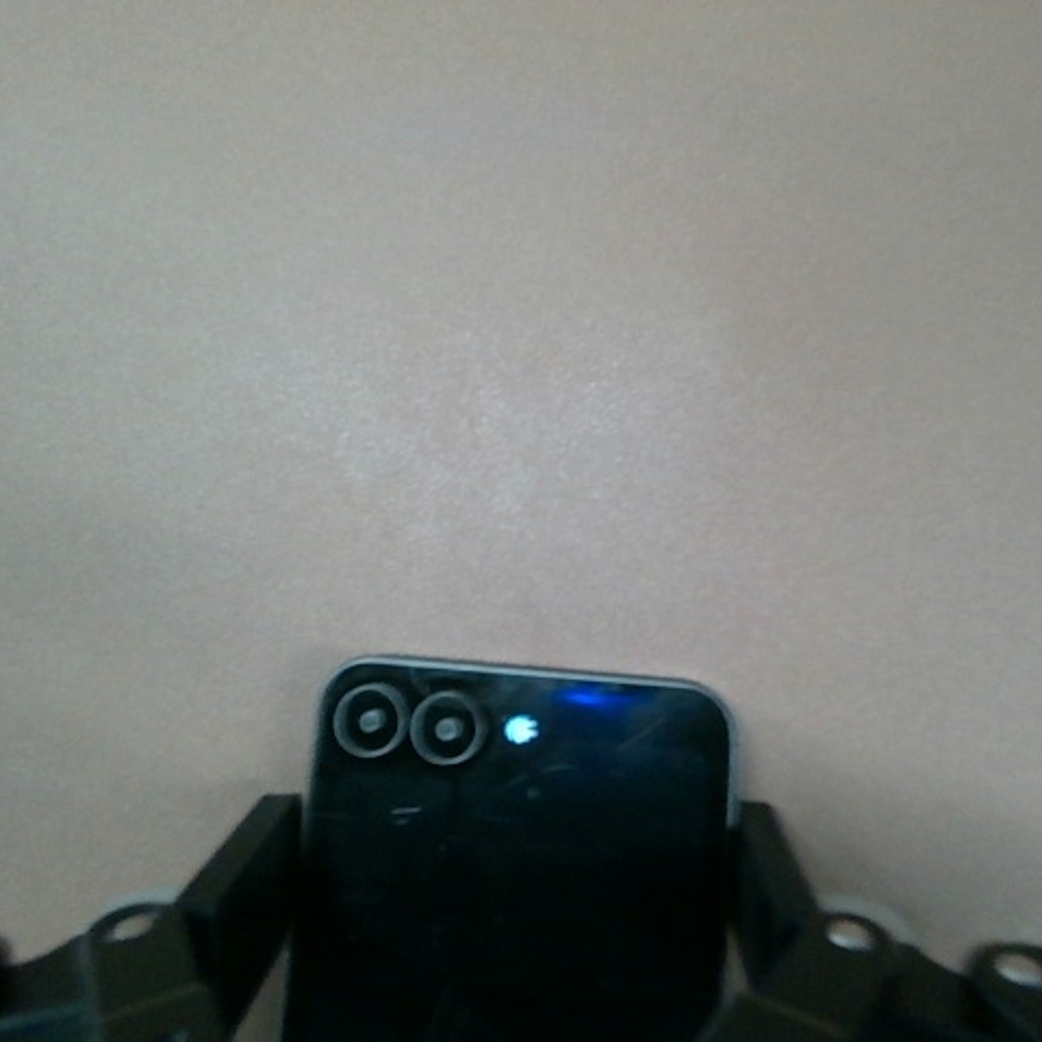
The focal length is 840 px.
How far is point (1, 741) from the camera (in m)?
0.160
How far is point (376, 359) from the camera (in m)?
0.167
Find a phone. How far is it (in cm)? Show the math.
Location: (519, 826)
Edge pixels: (304, 846), (726, 878)
Size in pixels = sqrt((726 - 304)**2 + (878 - 846)**2) = 423 px
Actual size ~ 7.3 cm
Distance from the camera = focal length * actual size / size in pixels = 840 * 7.3 / 423 = 14.5 cm
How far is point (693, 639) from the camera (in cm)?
15.6
